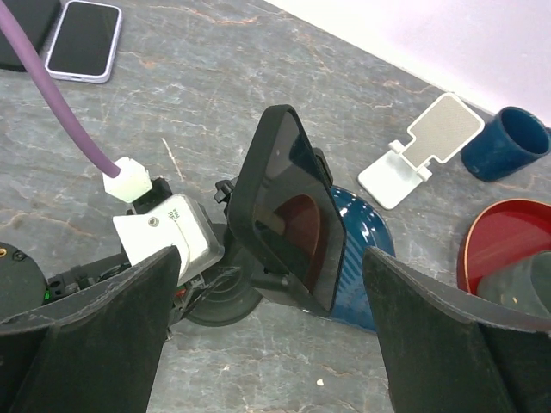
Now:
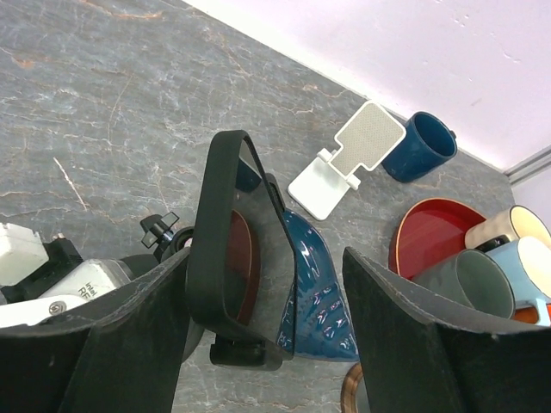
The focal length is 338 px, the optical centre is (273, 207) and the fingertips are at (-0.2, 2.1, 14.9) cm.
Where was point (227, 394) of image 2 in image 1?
[282, 348]
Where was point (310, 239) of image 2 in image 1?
[373, 223]
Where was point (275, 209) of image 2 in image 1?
[322, 182]
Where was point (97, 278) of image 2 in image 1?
[181, 206]
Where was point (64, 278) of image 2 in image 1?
[160, 204]
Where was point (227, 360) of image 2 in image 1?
[261, 284]
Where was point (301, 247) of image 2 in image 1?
[362, 227]
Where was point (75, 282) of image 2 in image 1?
[166, 207]
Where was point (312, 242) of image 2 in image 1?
[375, 225]
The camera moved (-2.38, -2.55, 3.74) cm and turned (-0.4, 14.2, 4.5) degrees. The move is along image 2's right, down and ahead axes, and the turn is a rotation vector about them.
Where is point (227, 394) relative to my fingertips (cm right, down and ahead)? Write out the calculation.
Same point in image 1: (282, 348)
Lens distortion: small
With the camera's turn undone = (282, 348) rotated by (0.4, -14.2, -4.5) degrees = (209, 350)
Parallax in y = 350 - 394 = -44 px
Pixels from centre = 350 - 207 = 143 px
Depth = (focal length × move down - pixels from centre × move ahead) / parallax = (338 × (-2.55) - 143 × 3.74) / (-44) = (-861.9 - 534.82) / (-44) = -1396.72 / (-44) = 31.7 cm
Right of the camera ≈ -4.4 cm
Down from the camera ≈ 17.7 cm
From the fingertips = (right, down, depth) - fingertips = (-4.4, 17.7, 31.7) - (-0.2, 2.1, 14.9) = (-4.2, 15.6, 16.8) cm
Would closing now pinch that exact spot? no
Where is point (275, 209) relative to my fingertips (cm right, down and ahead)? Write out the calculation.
Same point in image 1: (322, 182)
Lens distortion: small
With the camera's turn undone = (322, 182) rotated by (0.4, -14.2, -4.5) degrees = (236, 179)
Parallax in x = 236 - 275 = -39 px
Pixels from centre = 236 - 273 = -37 px
Depth = (focal length × move right - pixels from centre × move ahead) / parallax = (338 × (-2.38) - (-37) × 3.74) / (-39) = (-804.44 - (-138.38)) / (-39) = -666.06 / (-39) = 17.1 cm
Right of the camera = (x - centre x) × depth / focal length = (275 - 273) × 17.1 / 338 = 0.1 cm
Down from the camera = (y - centre y) × depth / focal length = (209 - 207) × 17.1 / 338 = 0.1 cm
From the fingertips = (right, down, depth) - fingertips = (0.1, 0.1, 17.1) - (-0.2, 2.1, 14.9) = (0.3, -2.0, 2.2) cm
Would closing now pinch that exact spot? no
